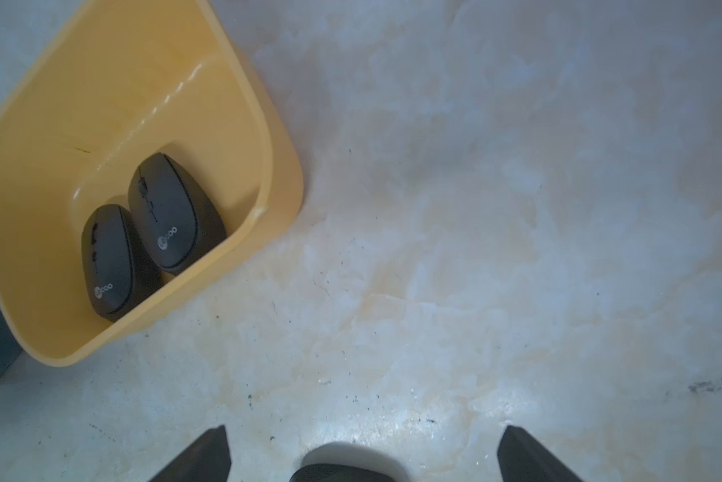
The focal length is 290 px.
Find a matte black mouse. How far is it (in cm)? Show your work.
Position in the image: (177, 220)
Opposite edges: (139, 233), (200, 187)
Span in pixels = √((200 - 139)² + (233 - 187)²) = 76 px
Actual span ≈ 5.5 cm
Distance = focal length · actual span / span in pixels = 290 · 5.5 / 76 = 21.0 cm
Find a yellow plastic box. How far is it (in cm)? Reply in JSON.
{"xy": [140, 82], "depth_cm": 21.2}
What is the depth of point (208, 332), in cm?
24.2
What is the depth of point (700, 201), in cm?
15.8
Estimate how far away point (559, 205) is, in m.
0.17
